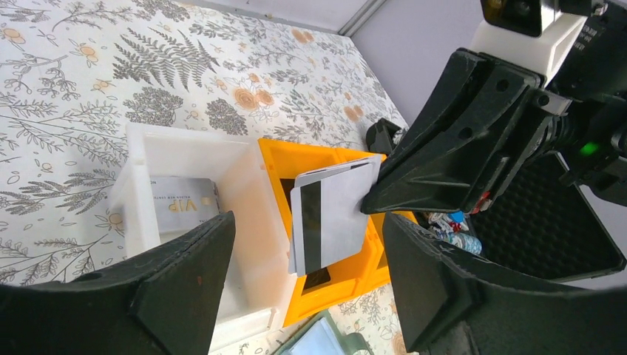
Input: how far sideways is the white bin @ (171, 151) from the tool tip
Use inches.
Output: left by 4.9 inches
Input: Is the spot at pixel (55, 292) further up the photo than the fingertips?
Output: no
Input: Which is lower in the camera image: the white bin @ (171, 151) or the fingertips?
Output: the fingertips
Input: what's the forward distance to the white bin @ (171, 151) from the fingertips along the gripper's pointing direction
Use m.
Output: 0.115 metres
